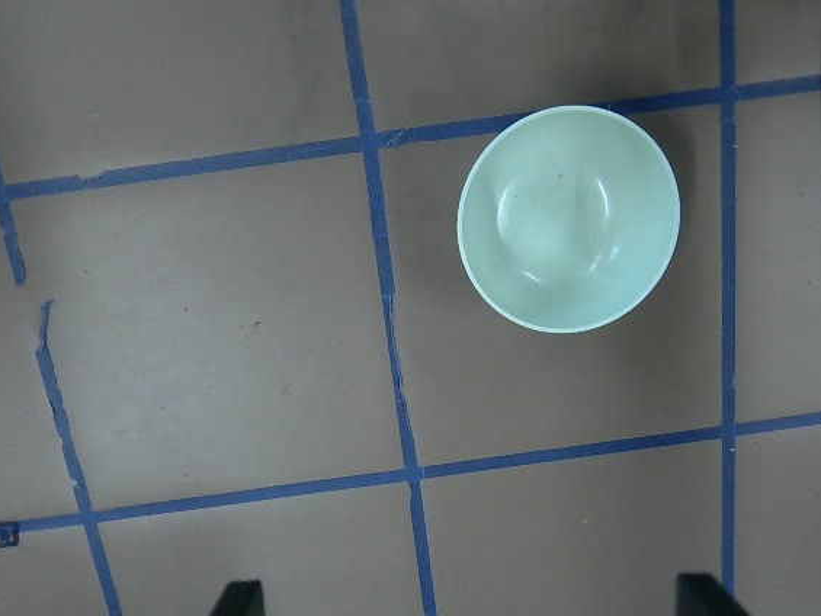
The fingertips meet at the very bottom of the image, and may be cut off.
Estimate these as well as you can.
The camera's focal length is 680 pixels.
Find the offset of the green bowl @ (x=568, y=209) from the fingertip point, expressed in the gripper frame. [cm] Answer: Right 9.1cm, up 11.8cm, forward 31.5cm
